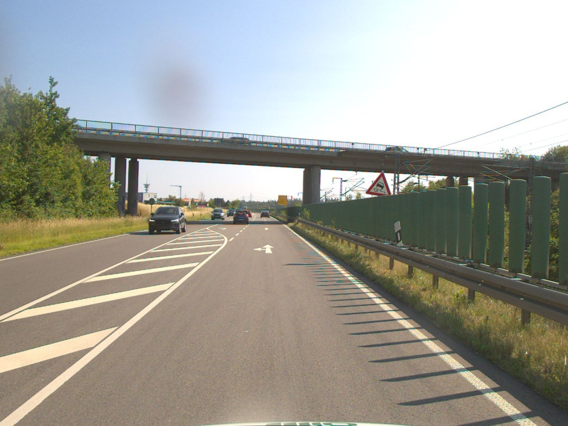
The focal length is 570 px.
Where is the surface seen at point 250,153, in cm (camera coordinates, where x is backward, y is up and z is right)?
(-6467, 634, -382)

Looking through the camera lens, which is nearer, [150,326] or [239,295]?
[150,326]

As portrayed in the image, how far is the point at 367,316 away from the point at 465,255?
243cm

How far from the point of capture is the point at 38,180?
32.9 meters

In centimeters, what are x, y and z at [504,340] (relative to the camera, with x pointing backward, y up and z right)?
(-639, -135, 246)

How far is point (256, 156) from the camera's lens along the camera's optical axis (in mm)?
65020

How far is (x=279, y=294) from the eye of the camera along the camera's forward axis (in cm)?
1050

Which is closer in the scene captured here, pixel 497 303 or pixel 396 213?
pixel 497 303

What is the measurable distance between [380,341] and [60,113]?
38.5m

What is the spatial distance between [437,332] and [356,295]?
10.4 feet

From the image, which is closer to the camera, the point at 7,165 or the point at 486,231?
the point at 486,231

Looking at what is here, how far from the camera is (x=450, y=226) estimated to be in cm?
1041

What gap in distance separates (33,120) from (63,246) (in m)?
12.2

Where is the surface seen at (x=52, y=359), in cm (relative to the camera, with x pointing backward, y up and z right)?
(-578, -141, -233)

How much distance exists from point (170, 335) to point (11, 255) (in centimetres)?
1414

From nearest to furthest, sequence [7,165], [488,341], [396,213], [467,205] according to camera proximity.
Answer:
[488,341], [467,205], [396,213], [7,165]

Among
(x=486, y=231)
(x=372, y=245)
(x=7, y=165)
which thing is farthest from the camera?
(x=7, y=165)

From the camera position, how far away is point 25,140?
32.4 m

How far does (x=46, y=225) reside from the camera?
28.6 metres

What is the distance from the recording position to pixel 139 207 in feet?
251

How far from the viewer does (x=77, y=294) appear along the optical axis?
10076mm

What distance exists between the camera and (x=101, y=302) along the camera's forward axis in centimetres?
930

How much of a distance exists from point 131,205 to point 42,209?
36507mm
